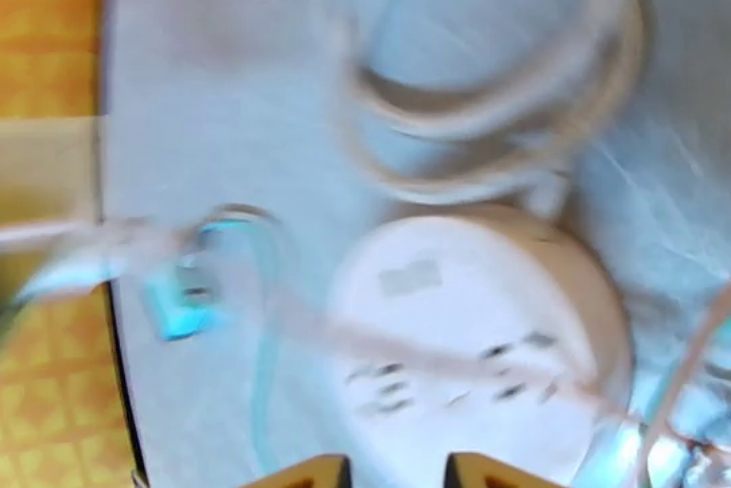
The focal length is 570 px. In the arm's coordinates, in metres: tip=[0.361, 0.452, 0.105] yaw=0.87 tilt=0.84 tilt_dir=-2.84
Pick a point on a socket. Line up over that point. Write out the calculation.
Socket: pixel (479, 345)
Where the gripper would land: (572, 353)
Offset right in the picture: about -0.029 m
Offset up in the picture: about -0.004 m
Picture right, in the arm's axes = (cos(yaw), sin(yaw)) = (cos(0.87), sin(0.87)) = (0.645, 0.764)
Picture up, in the arm's axes = (-sin(yaw), cos(yaw)) = (-0.764, 0.645)
Move = offset right * picture right + offset up * picture up = -0.029 * (0.645, 0.764) + (-0.004) * (-0.764, 0.645) = (-0.016, -0.025) m
New position = tip + move = (0.361, 0.452) + (-0.016, -0.025) = (0.345, 0.427) m
Distance to move = sqrt((-0.016)^2 + (-0.025)^2) = 0.030 m
Lined up already (within 0.02 m)? 0.030 >= 0.02, so no
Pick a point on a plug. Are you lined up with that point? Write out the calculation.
Plug: pixel (177, 297)
Where the gripper would land: (572, 353)
Offset right in the picture: about -0.229 m
Offset up in the picture: about -0.032 m (as if seen from straight overhead; perspective puts the point's pixel above the landing spot)
Picture right, in the arm's axes = (cos(yaw), sin(yaw)) = (cos(0.87), sin(0.87)) = (0.645, 0.764)
Picture up, in the arm's axes = (-sin(yaw), cos(yaw)) = (-0.764, 0.645)
Move = offset right * picture right + offset up * picture up = -0.229 * (0.645, 0.764) + (-0.032) * (-0.764, 0.645) = (-0.123, -0.196) m
New position = tip + move = (0.361, 0.452) + (-0.123, -0.196) = (0.238, 0.256) m
Distance to move = sqrt((-0.123)^2 + (-0.196)^2) = 0.231 m
Lined up (within 0.02 m)? 0.231 >= 0.02, so no
